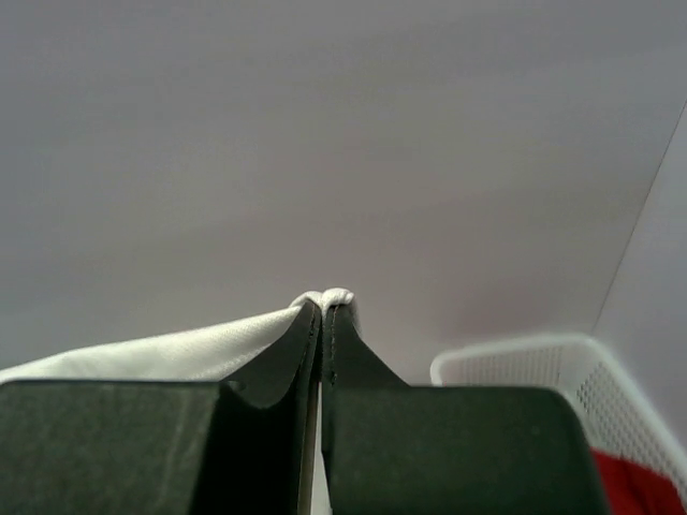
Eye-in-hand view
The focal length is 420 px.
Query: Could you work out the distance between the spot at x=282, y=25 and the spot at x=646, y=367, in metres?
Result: approx 0.590 metres
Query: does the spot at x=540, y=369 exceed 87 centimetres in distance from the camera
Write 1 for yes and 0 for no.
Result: 0
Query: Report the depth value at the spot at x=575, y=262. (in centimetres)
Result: Roughly 55.0 centimetres from the viewpoint.
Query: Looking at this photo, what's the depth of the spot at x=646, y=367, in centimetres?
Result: That's 54.2 centimetres.
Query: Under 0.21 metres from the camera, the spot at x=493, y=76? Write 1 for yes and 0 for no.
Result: 0
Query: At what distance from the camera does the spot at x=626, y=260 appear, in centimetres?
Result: Roughly 54.4 centimetres.
